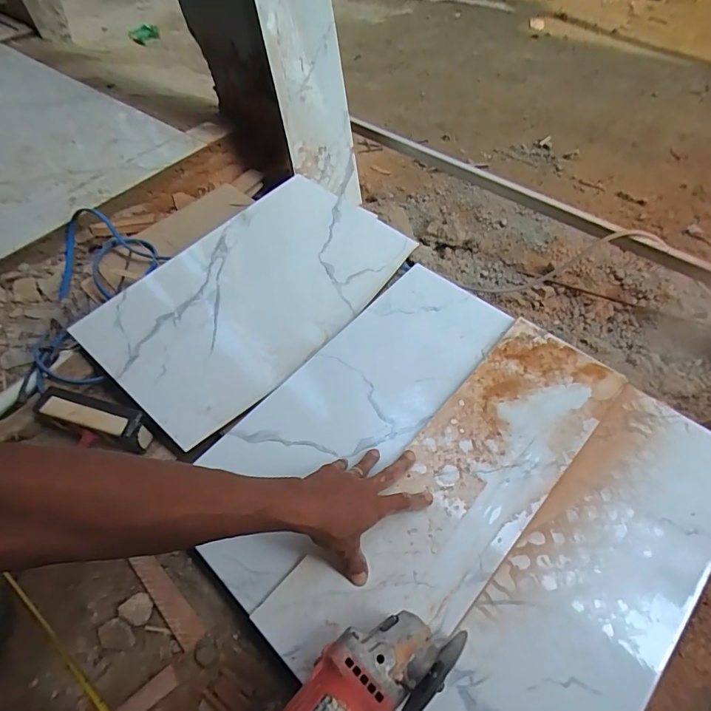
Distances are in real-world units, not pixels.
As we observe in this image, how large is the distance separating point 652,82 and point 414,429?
160.6 cm

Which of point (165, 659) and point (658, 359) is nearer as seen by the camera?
point (165, 659)

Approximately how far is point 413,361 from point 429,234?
1.409 feet

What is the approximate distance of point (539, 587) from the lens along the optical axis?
1.495ft

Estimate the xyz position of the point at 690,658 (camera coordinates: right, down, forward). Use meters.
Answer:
(0.334, 0.302, 0.443)

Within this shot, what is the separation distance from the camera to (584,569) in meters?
0.461

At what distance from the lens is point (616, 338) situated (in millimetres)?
774

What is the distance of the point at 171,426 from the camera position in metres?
0.600

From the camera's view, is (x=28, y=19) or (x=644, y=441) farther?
(x=28, y=19)

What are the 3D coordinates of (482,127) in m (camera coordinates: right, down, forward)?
(0.377, -0.674, 1.316)

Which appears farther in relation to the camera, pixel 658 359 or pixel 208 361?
pixel 658 359

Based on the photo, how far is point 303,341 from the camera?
65.9 cm

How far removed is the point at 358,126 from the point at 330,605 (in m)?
0.952

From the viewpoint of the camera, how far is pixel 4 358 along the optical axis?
735 millimetres

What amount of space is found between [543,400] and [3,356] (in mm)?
840

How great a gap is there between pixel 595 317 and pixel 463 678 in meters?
0.636

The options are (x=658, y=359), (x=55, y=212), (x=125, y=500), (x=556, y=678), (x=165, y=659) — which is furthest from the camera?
(x=55, y=212)

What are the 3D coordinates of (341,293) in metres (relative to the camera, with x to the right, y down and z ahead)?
(-0.022, -0.100, 0.724)

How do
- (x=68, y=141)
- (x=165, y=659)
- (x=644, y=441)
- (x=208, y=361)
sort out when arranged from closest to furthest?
1. (x=165, y=659)
2. (x=644, y=441)
3. (x=208, y=361)
4. (x=68, y=141)

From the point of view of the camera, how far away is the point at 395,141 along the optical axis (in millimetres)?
1003

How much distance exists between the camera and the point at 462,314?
660 millimetres

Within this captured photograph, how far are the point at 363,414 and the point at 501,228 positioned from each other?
0.669 metres

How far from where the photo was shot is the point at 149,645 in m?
0.480
